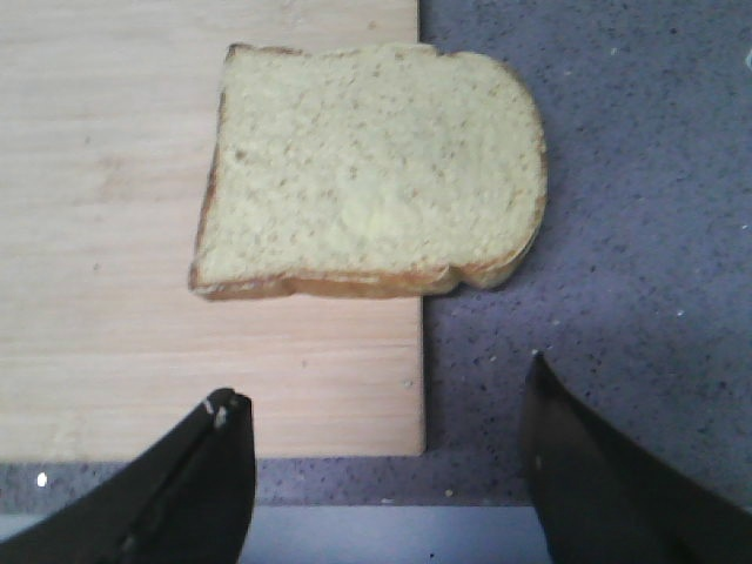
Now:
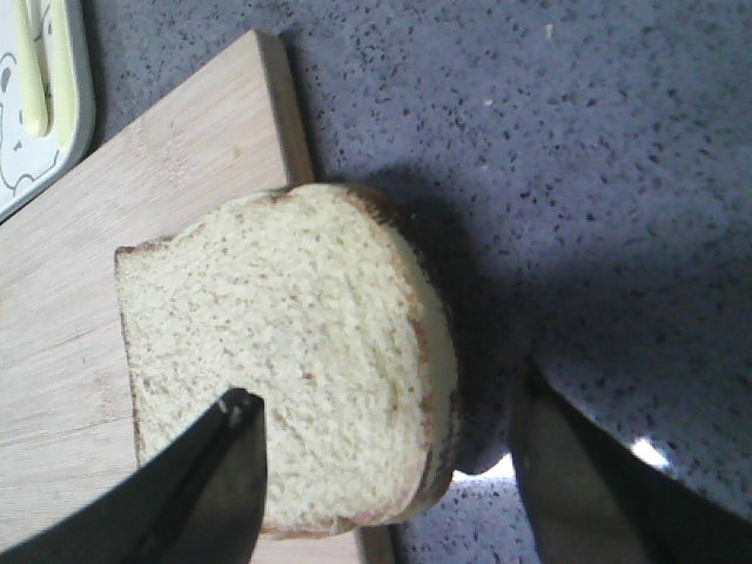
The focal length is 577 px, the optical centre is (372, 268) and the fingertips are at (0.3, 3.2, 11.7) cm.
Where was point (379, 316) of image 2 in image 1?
[513, 145]
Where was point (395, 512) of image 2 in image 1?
[500, 265]
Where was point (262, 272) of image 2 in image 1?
[412, 96]
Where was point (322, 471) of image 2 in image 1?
[439, 236]
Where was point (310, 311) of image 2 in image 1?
[453, 131]
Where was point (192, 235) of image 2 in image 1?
[342, 55]
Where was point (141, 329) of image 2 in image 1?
[248, 111]
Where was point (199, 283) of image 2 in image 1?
[338, 90]
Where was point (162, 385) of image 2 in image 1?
[263, 158]
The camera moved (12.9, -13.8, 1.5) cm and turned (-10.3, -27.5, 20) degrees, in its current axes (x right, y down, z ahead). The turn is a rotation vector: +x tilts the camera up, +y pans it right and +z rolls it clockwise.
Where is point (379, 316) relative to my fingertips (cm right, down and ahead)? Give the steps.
Same point in image 1: (513, 145)
Lens distortion: small
With the camera's turn undone = (513, 145) rotated by (10.3, 27.5, -20) degrees = (798, -137)
Disparity in y = -137 - 316 = -453 px
Pixels from centre = -137 - 268 = -405 px
Depth = (focal length × move down - pixels from centre × move ahead) / disparity = (577 × (-13.8) - (-405) × 1.5) / (-453) = (-7962.6 - (-607.5)) / (-453) = -7355.1 / (-453) = 16.2 cm
Right of the camera = (x - centre x) × depth / focal length = (379 - 372) × 16.2 / 577 = 0.2 cm
Down from the camera = (y - centre y) × depth / focal length = (316 - 268) × 16.2 / 577 = 1.3 cm
Offset = (right, down, depth) - fingertips = (0.2, 1.3, 16.2) - (0.3, 3.2, 11.7) = (-0.1, -1.9, 4.5) cm
Between the fingers? no
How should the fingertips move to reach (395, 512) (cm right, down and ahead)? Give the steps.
Same point in image 1: (500, 265)
Lens distortion: small
With the camera's turn undone = (500, 265) rotated by (10.3, 27.5, -20) degrees = (825, 29)
Disparity in y = 29 - 512 = -483 px
Pixels from centre = 29 - 268 = -239 px
Depth = (focal length × move down - pixels from centre × move ahead) / disparity = (577 × (-13.8) - (-239) × 1.5) / (-483) = (-7962.6 - (-358.5)) / (-483) = -7604.1 / (-483) = 15.7 cm
Right of the camera = (x - centre x) × depth / focal length = (395 - 372) × 15.7 / 577 = 0.6 cm
Down from the camera = (y - centre y) × depth / focal length = (512 - 268) × 15.7 / 577 = 6.6 cm
Offset = (right, down, depth) - fingertips = (0.6, 6.6, 15.7) - (0.3, 3.2, 11.7) = (0.3, 3.4, 4.0) cm
Between the fingers? no
